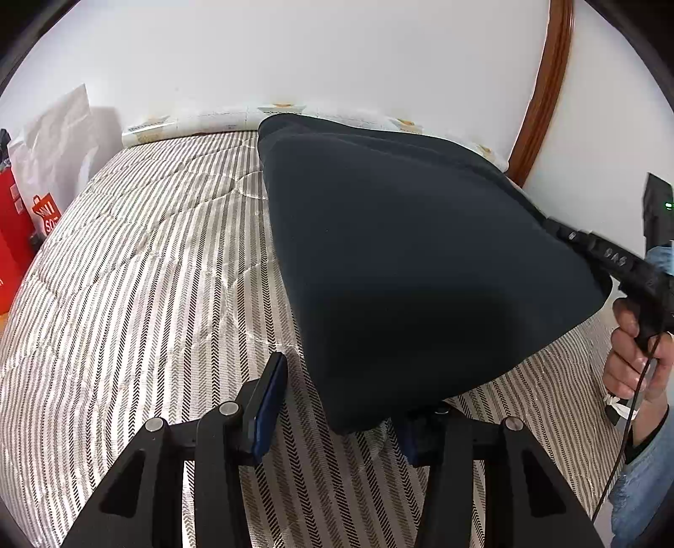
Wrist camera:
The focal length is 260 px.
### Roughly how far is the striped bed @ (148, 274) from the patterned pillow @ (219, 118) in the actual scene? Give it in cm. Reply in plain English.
The segment joining the striped bed @ (148, 274) and the patterned pillow @ (219, 118) has a length of 34.6 cm.

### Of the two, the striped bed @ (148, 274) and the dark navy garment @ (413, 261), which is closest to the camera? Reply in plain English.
For the striped bed @ (148, 274) versus the dark navy garment @ (413, 261), closer to the camera is the dark navy garment.

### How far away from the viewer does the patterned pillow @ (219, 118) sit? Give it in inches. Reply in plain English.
The patterned pillow @ (219, 118) appears at a camera distance of 13.4 in.

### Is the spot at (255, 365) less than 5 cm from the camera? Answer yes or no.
no

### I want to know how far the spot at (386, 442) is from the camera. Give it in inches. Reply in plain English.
The camera is separated from the spot at (386, 442) by 4.4 in.

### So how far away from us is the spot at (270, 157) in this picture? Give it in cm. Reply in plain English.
The z-distance from the camera to the spot at (270, 157) is 17.4 cm.

